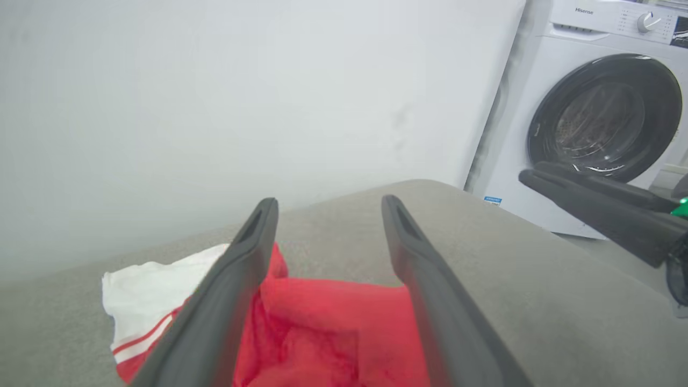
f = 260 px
1. the spot at (x=176, y=204) or the white washing machine at (x=602, y=107) nearer to camera
The spot at (x=176, y=204) is the nearer one.
2. In the actual world, the spot at (x=176, y=204) is how far from the white washing machine at (x=602, y=107)? Answer in centimeters.
The distance is about 120.9 centimeters.
3. The spot at (x=158, y=202) — depth? Answer in centimeters.
Around 47.2 centimeters.
4. Am I right that the spot at (x=449, y=137) is closer to the camera than the spot at (x=165, y=109), or not?
no
5. What distance is the spot at (x=179, y=199) from the camera at? Answer in centimeters.
Approximately 49.2 centimeters.
6. How far from the camera would you say the spot at (x=490, y=27) is? Answer in centimeters.
Its depth is about 77.6 centimeters.
